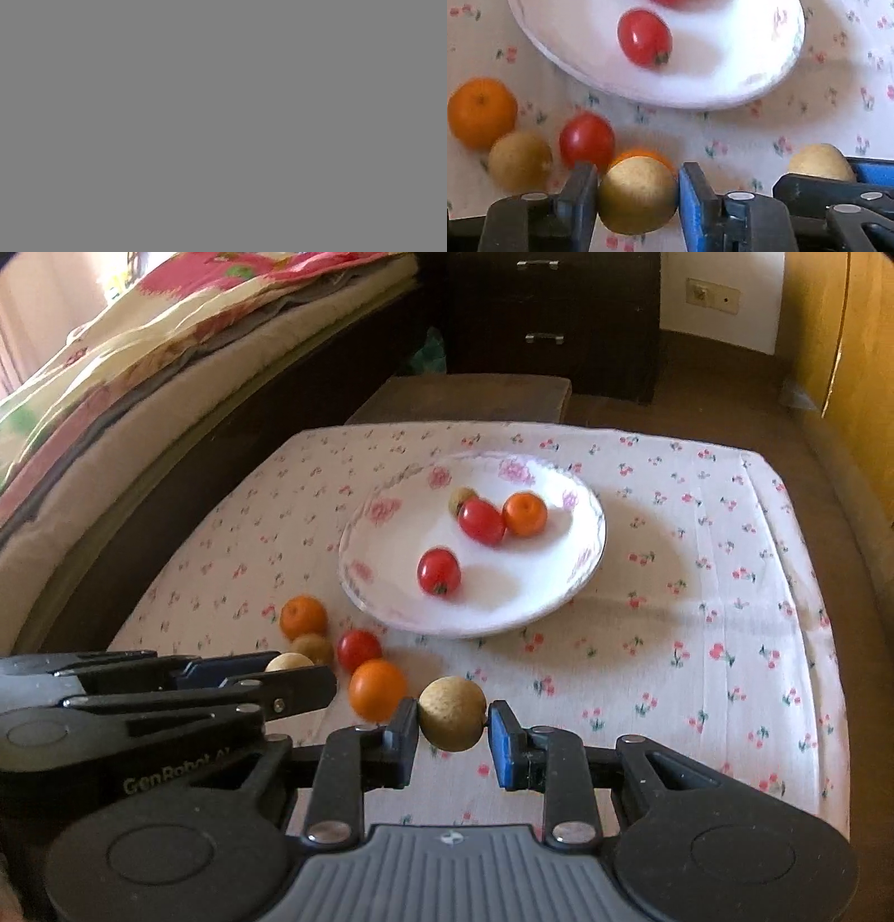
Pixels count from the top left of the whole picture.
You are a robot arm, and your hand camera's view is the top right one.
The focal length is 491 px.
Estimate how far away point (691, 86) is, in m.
0.278
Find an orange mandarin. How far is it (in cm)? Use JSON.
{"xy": [481, 112], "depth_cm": 21.5}
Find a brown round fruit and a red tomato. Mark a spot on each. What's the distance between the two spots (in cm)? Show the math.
Brown round fruit: pixel (520, 160), depth ≈ 20.8 cm
Red tomato: pixel (586, 141), depth ≈ 22.3 cm
Difference in the image plane ≈ 2.8 cm
Depth difference = 22.3 - 20.8 = 1.5 cm
Total distance = √(difference in the image plane² + depth difference²) = √(2.8² + 1.5²) = 3.2 cm
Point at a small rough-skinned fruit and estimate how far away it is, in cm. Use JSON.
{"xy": [636, 194], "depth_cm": 13.7}
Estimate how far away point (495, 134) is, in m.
0.218
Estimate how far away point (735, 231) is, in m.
0.102
